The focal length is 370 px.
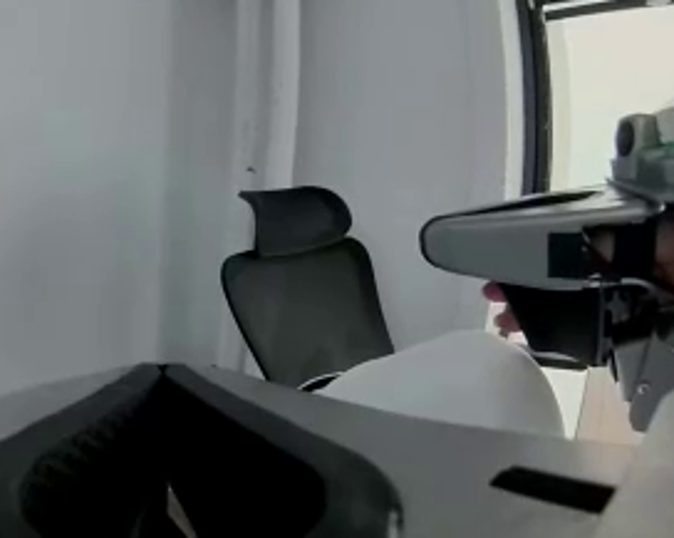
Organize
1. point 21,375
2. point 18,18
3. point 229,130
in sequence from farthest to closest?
point 229,130, point 21,375, point 18,18

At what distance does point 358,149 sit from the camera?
1336 mm

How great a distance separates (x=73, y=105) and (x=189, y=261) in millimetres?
878

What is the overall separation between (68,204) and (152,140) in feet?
1.477

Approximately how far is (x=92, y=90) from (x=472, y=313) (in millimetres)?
1487

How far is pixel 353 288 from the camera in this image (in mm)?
1081

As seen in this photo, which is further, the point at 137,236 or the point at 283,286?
the point at 137,236

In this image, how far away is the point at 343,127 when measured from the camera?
134.9cm

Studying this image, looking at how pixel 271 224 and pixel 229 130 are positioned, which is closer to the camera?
pixel 271 224

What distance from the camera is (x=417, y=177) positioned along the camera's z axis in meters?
1.239

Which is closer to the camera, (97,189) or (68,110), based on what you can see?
(68,110)

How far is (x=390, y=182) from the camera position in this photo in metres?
1.293

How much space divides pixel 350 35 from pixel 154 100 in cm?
81.6

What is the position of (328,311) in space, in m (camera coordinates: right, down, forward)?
(-0.019, 0.103, 0.971)

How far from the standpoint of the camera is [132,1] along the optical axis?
3.548 feet

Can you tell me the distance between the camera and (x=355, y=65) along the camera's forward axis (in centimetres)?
127.4

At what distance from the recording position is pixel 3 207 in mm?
894

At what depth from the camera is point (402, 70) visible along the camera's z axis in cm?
119.0

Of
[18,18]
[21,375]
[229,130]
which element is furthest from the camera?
[229,130]

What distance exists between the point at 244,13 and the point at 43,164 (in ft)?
3.184

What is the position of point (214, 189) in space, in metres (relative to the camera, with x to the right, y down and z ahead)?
(-0.548, -0.361, 1.658)

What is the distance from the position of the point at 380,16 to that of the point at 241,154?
700 mm

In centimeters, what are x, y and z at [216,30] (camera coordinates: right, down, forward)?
(-47.3, -109.7, 145.8)
